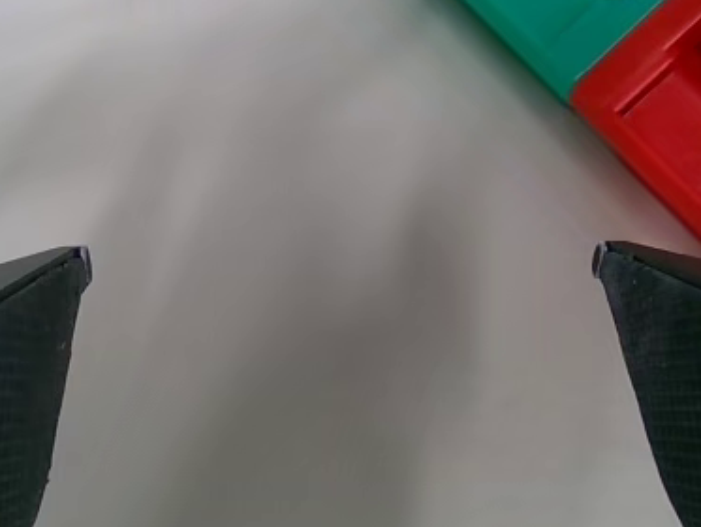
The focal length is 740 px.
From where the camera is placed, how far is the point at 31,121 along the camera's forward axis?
218 mm

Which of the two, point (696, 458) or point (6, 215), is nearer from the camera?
point (696, 458)

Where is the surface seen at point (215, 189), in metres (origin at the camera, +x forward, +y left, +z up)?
(0.215, 0.040, 0.022)

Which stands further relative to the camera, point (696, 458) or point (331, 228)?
point (331, 228)

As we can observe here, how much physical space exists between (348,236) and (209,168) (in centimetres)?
4.7

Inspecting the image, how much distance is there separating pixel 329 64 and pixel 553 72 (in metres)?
0.075

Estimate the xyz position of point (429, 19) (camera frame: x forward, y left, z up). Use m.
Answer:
(0.277, -0.030, 0.092)

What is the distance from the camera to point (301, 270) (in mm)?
203

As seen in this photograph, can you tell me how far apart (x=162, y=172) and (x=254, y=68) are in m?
0.056

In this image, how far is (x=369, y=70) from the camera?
10.06 inches

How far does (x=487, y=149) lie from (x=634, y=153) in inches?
1.80

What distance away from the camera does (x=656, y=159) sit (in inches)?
8.32

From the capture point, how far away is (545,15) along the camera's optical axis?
234 millimetres

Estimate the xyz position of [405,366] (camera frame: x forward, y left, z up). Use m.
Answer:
(0.190, -0.013, -0.025)

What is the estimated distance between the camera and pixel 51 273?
0.292ft

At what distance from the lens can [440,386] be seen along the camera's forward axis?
0.188 metres

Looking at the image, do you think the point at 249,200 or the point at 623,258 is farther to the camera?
the point at 249,200

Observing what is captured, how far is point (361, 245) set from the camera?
0.212 m

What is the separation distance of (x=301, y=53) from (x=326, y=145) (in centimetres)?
4.4

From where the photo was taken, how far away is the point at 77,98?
0.227m

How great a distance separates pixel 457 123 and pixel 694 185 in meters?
0.075
